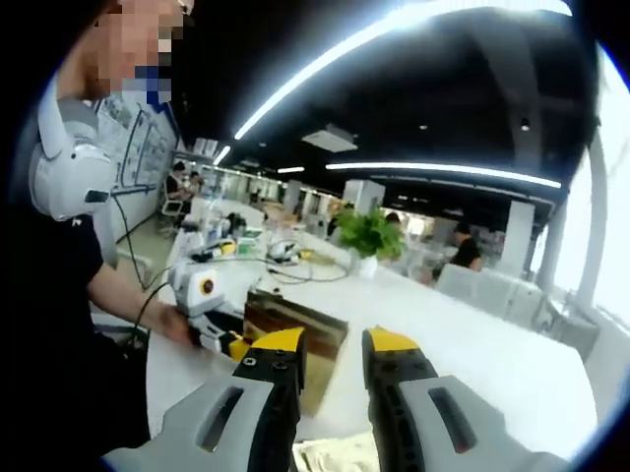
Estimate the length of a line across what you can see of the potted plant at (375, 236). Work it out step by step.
Actual span ≈ 24.6 cm
Edges: (348, 247), (397, 228)
Span in the image = √((397 − 348)² + (247 − 228)²) = 53 px
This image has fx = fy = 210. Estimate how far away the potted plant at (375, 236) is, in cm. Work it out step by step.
Depth = focal length × actual span / span in the image = 210 × 24.6 / 53 = 97.5 cm
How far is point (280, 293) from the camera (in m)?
0.608
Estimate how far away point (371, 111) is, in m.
2.824
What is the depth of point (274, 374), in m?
0.065
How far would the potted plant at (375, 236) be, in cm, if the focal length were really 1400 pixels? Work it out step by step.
Depth = focal length × actual span / span in the image = 1400 × 24.6 / 53 = 649.8 cm
